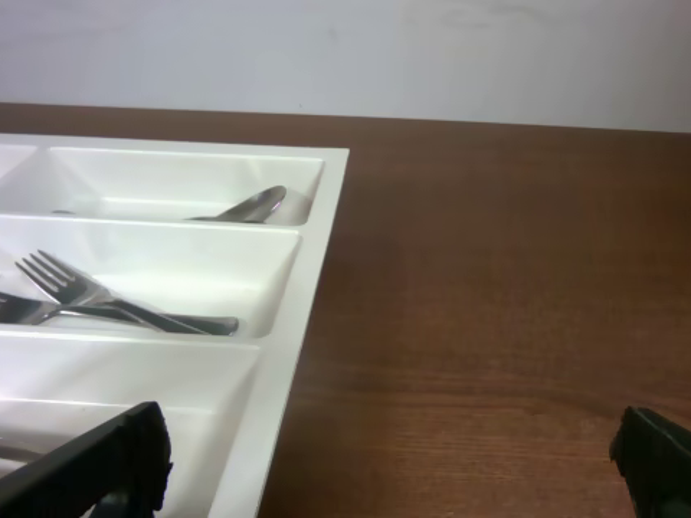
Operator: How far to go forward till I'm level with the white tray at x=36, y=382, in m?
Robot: The axial distance from the jaws to the white tray at x=36, y=382 is 0.133 meters.
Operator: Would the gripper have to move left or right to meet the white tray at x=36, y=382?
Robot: Relative to the end effector, the white tray at x=36, y=382 falls on the left.
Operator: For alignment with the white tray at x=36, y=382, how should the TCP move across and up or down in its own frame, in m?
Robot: Aligning the claw with the white tray at x=36, y=382 in the gripper's own frame takes 0.199 meters left and 0.099 meters down.
